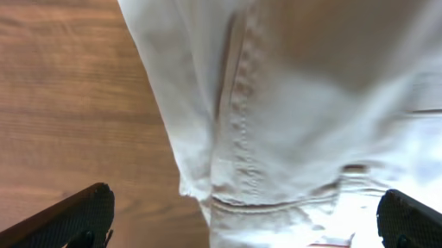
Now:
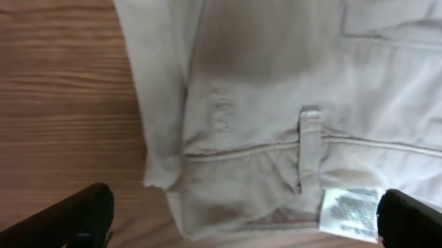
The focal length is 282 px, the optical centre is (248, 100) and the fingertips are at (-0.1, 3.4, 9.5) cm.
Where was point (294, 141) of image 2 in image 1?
[330, 196]
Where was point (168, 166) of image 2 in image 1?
[200, 186]
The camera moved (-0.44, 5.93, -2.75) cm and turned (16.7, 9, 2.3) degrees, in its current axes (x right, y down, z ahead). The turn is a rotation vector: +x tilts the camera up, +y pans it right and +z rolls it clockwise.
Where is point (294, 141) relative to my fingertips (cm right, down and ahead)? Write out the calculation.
Match in image 1: (330, 196)
Lens distortion: small
Corrected for the turn = (330, 196) rotated by (-16.7, -9, -2.3) degrees = (298, 292)
Shift in y = 292 − 141 = 151 px
Pixels from centre = 292 − 100 = 192 px
Depth = (focal length × move down − pixels from centre × move ahead) ÷ shift = (282 × 5.93 − 192 × (-2.75)) ÷ 151 = (1672.26 − (-528)) ÷ 151 = 2200.26 ÷ 151 = 14.6 cm
Right of the camera = (x − centre x) × depth ÷ focal length = (294 − 248) × 14.6 ÷ 282 = 2.4 cm
Down from the camera = (y − centre y) × depth ÷ focal length = (141 − 100) × 14.6 ÷ 282 = 2.1 cm
Offset = (right, down, depth) − fingertips = (2.4, 2.1, 14.6) − (-0.1, 3.4, 9.5) = (2.5, -1.3, 5.1) cm
Would closing now pinch that exact spot? no
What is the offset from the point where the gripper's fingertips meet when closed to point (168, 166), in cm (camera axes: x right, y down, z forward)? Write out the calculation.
Match in image 1: (200, 186)
Lens distortion: small
Corrected for the turn = (200, 186) rotated by (-16.7, -9, -2.3) degrees = (147, 298)
Shift in y = 298 − 166 = 132 px
Pixels from centre = 298 − 100 = 198 px
Depth = (focal length × move down − pixels from centre × move ahead) ÷ shift = (282 × 5.93 − 198 × (-2.75)) ÷ 132 = (1672.26 − (-544.5)) ÷ 132 = 2216.76 ÷ 132 = 16.8 cm
Right of the camera = (x − centre x) × depth ÷ focal length = (168 − 248) × 16.8 ÷ 282 = -4.8 cm
Down from the camera = (y − centre y) × depth ÷ focal length = (166 − 100) × 16.8 ÷ 282 = 3.9 cm
Offset = (right, down, depth) − fingertips = (-4.8, 3.9, 16.8) − (-0.1, 3.4, 9.5) = (-4.7, 0.5, 7.3) cm
Would closing now pinch that exact spot? no
